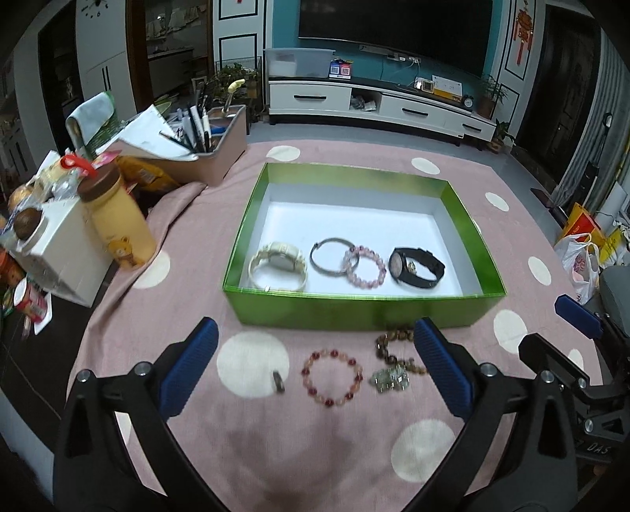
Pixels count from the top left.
[request] Quick one: depth of the pen caddy near (205, 145), in centimeters? Round it.
[reply] Approximately 36 cm.
[request] Quick one: depth of the white watch near (278, 266), in centimeters? Round it.
[reply] Approximately 28 cm.
[request] Quick one: depth of the green box near (354, 310), in centimeters? Round it.
[reply] Approximately 20 cm.
[request] Quick one: depth of the silver trinket near (389, 379), in centimeters? Round it.
[reply] Approximately 20 cm.
[request] Quick one: depth of the point at (276, 60), in centimeters? Round it.
[reply] Approximately 130 cm.
[request] Quick one: depth of the yellow bottle near (117, 220), in centimeters? Round it.
[reply] Approximately 22 cm.
[request] camera to the pink polka-dot cloth near (315, 452) distance pls
Give it in centimeters. Round it.
[reply] Approximately 16 cm.
